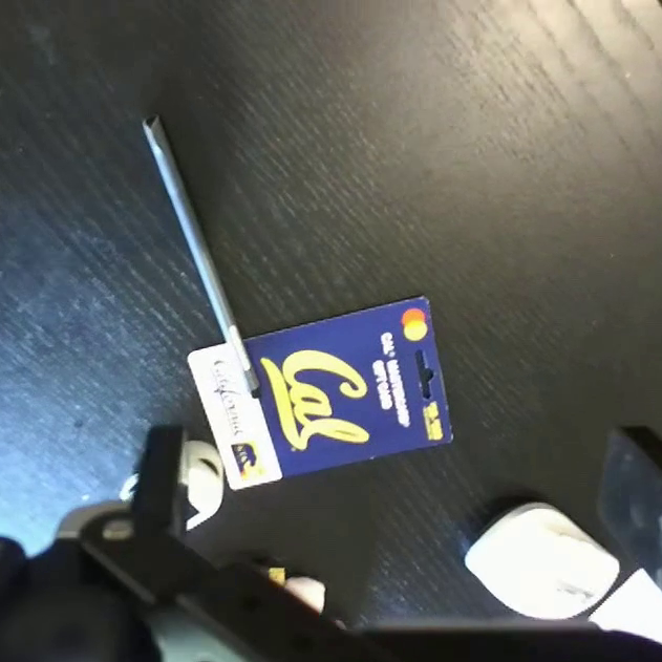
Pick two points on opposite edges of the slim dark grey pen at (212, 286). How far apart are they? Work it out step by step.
Physical size ≈ 15.6 cm
Endpoints: (149, 117), (252, 393)
Size in pixels = √((252 - 149)² + (393 - 117)²) = 295 px
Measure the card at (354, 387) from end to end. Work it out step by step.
Physical size ≈ 13.4 cm
Endpoints: (209, 421), (439, 368)
Size in pixels = √((439 - 209)² + (421 - 368)²) = 236 px
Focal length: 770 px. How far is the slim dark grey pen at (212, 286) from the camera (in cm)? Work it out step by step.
Distance from the camera = focal length · physical size / size in pixels = 770 · 15.6 / 295 = 40.7 cm
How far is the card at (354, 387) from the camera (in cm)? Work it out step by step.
Distance from the camera = focal length · physical size / size in pixels = 770 · 13.4 / 236 = 43.7 cm
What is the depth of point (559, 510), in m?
0.473
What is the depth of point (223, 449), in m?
0.457
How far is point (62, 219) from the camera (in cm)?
39.8
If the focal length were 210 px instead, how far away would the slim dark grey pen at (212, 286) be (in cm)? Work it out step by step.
Distance from the camera = focal length · physical size / size in pixels = 210 · 15.6 / 295 = 11.1 cm
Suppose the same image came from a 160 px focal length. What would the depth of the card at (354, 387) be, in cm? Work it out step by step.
Distance from the camera = focal length · physical size / size in pixels = 160 · 13.4 / 236 = 9.1 cm
